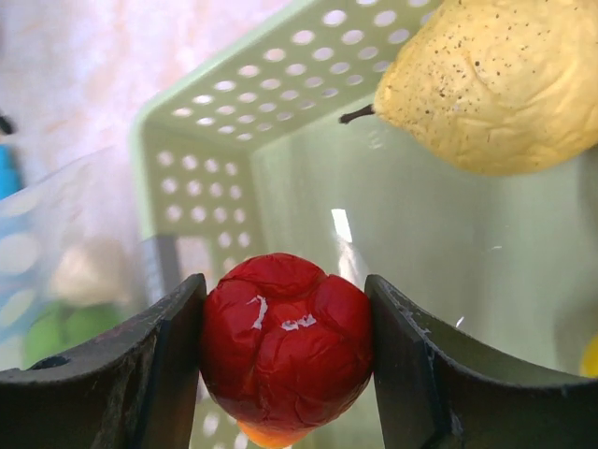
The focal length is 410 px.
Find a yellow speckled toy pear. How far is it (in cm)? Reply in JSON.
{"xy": [507, 88], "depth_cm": 12.7}
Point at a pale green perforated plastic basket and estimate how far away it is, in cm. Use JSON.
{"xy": [496, 248], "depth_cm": 18.7}
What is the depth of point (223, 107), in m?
0.21
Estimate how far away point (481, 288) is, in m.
0.19
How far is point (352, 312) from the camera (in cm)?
12.2
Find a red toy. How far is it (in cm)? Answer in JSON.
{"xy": [287, 355], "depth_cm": 10.9}
